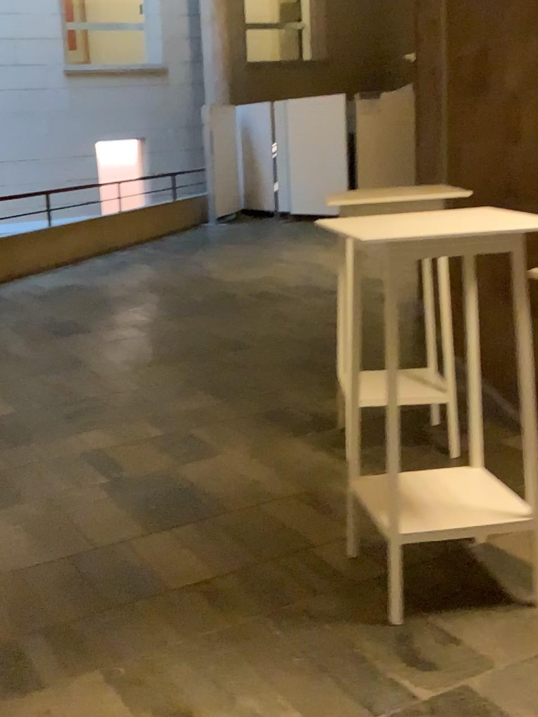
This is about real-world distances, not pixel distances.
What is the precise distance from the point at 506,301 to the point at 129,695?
3.23 meters

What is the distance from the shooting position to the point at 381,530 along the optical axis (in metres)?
2.84

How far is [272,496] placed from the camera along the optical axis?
12.4 ft

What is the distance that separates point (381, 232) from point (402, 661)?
3.96 feet

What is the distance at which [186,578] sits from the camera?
10.3 feet

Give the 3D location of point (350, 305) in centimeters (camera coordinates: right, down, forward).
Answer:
(27, -18, 308)

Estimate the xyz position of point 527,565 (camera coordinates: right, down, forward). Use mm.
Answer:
(816, 651, 3014)

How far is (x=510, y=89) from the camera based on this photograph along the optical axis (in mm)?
4405

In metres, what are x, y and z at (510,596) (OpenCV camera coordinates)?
(0.74, 0.72, 2.93)

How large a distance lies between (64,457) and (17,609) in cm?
139

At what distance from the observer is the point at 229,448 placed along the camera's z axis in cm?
432

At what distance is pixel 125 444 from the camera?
4447mm

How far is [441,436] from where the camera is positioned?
14.0 ft

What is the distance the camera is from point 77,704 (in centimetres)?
248

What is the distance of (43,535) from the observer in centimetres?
351
